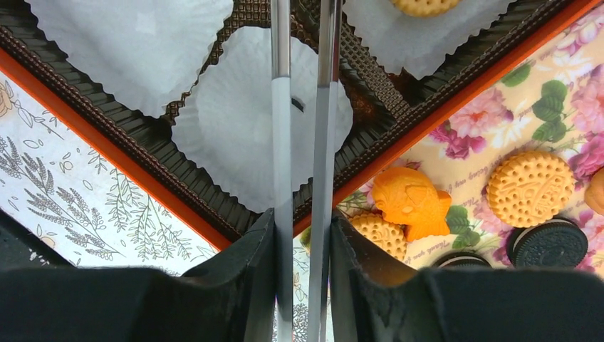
[request] Which is farther away in this picture, pixel <425, 53> or pixel <554, 255>?
[reply] Pixel <554, 255>.
[request] Is it pixel <186, 46> or pixel <49, 60> that's farther from the camera?
[reply] Pixel <186, 46>.
[request] I want to know how far pixel <483, 41> is from the camera.
[reply] 5.4 inches.
[request] Estimate how far from the lens pixel <509, 90> is.
[reply] 6.8 inches.
[request] From pixel <483, 41>, how far is pixel <49, 60>?
[reply] 7.4 inches.
[request] What's the range from the camera to pixel <421, 65>?
[reply] 6.1 inches.
[request] Estimate, in the real 3D scene, the distance from pixel <554, 255> to pixel <186, 46>.
[reply] 10.1 inches.
